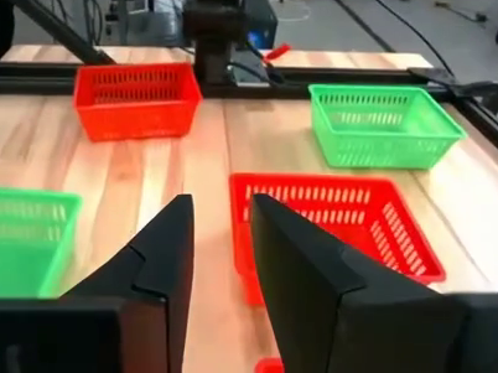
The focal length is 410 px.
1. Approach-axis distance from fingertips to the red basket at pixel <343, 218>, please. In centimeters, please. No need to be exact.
25
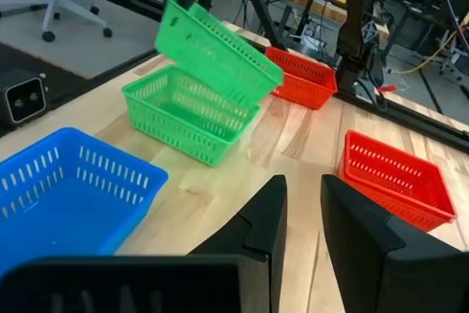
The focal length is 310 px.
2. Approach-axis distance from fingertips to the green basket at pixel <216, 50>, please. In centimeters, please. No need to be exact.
27
